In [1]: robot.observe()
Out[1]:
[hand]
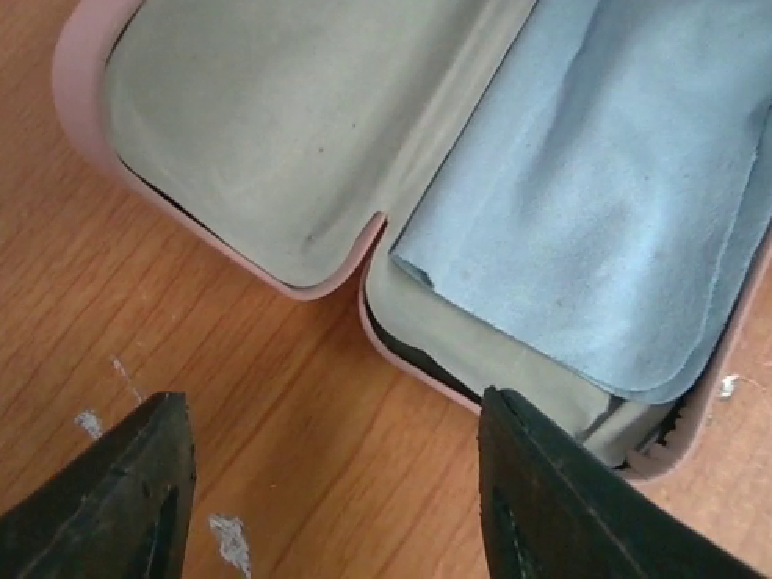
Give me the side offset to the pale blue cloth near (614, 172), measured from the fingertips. Right 5.9 cm
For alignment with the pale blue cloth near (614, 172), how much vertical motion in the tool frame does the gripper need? Up 2.4 cm
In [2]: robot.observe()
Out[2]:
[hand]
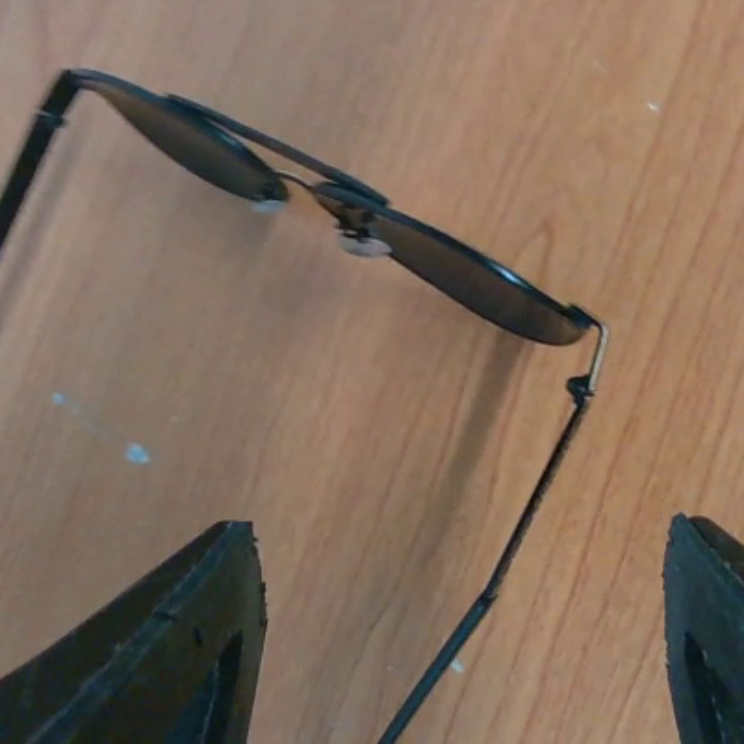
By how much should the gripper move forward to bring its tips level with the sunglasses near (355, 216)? 6.2 cm
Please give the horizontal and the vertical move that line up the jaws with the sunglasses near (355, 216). Left 2.0 cm / up 2.8 cm
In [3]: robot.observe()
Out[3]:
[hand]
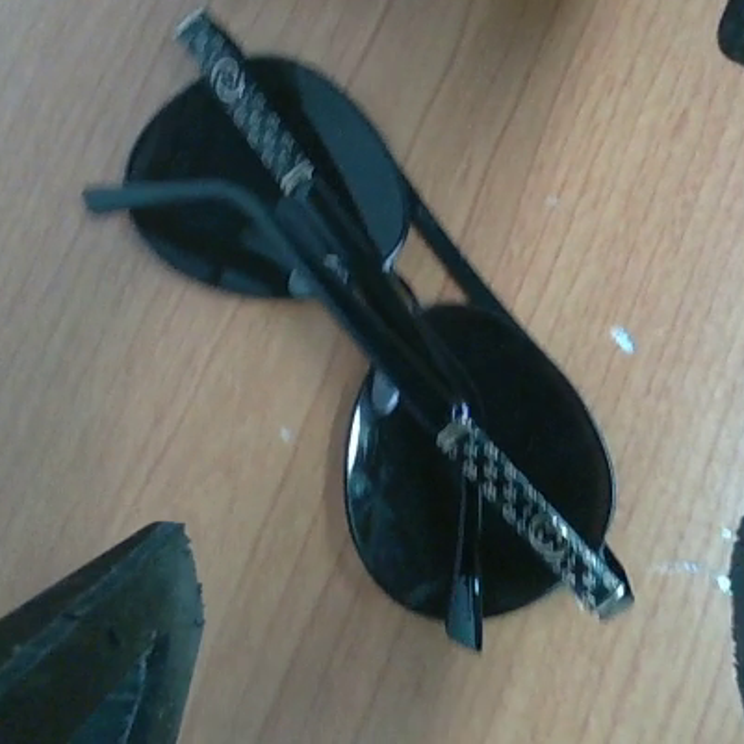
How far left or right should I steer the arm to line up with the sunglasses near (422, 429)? Left 0.8 cm
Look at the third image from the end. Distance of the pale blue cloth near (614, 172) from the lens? 12.8 cm
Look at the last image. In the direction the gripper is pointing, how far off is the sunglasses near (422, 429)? 5.2 cm
